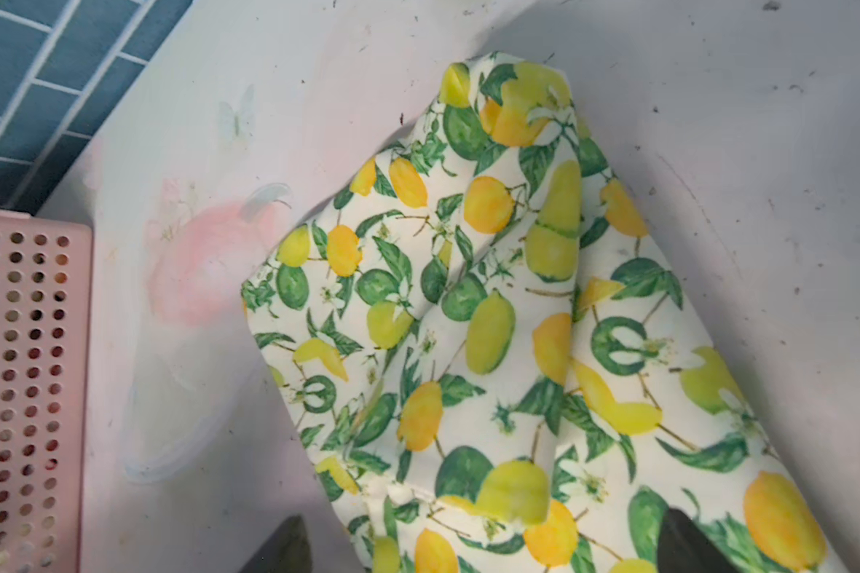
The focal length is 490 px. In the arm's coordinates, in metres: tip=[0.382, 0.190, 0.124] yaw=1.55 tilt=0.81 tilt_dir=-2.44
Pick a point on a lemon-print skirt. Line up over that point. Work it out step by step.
Lemon-print skirt: at (516, 402)
Spot straight below the gripper: (615, 442)
Error right in the image ≈ -0.020 m
Error up in the image ≈ 0.015 m
Image right, in the arm's axes = (cos(yaw), sin(yaw)) = (cos(1.55), sin(1.55)) = (0.021, 1.000)
Image up, in the arm's axes = (-sin(yaw), cos(yaw)) = (-1.000, 0.021)
Move = error right × image right + error up × image up = -0.020 × (0.021, 1.000) + 0.015 × (-1.000, 0.021) = (-0.015, -0.020) m
New position = tip + move = (0.382, 0.190) + (-0.015, -0.020) = (0.367, 0.170) m
Distance to move = √((-0.015)² + (-0.020)²) = 0.025 m
Lined up before the move (within 0.02 m)? 0.025 ≥ 0.02, so no
